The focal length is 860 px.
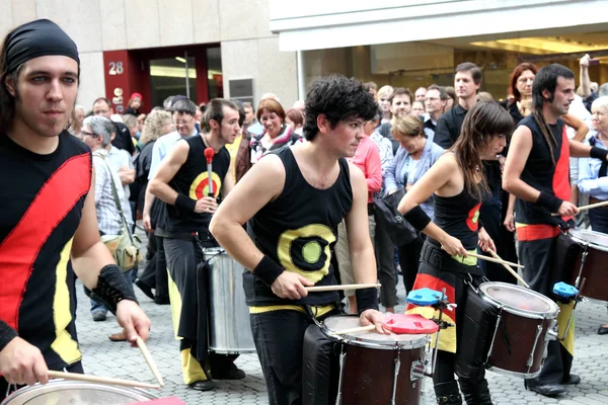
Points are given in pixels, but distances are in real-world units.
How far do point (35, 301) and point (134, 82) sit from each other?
52.5 feet

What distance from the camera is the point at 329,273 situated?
12.2ft

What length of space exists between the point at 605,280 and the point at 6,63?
3983 millimetres

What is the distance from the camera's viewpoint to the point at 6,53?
8.64 feet

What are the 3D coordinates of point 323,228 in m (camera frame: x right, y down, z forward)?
(0.08, 0.11, 3.65)

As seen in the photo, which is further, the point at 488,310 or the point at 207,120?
the point at 207,120

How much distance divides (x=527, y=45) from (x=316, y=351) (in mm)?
11302

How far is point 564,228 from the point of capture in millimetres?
5520

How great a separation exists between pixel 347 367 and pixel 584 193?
515 cm

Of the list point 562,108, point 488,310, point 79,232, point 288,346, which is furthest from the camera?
point 562,108

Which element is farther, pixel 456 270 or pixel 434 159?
pixel 434 159

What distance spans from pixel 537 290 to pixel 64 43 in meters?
3.90

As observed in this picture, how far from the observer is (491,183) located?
5.52 metres

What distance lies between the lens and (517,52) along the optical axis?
45.3 ft

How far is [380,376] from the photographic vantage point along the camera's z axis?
3.43 meters

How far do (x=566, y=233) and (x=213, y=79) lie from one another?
12967mm

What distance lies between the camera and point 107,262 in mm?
2984

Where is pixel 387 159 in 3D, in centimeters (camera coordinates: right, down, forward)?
(79, -41, 806)

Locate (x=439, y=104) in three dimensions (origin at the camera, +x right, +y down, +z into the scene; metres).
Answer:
(1.42, -1.03, 8.98)

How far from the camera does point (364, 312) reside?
360 centimetres

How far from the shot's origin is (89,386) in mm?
2475

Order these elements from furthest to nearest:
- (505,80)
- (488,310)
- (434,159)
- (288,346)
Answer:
(505,80), (434,159), (488,310), (288,346)

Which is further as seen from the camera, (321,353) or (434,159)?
(434,159)
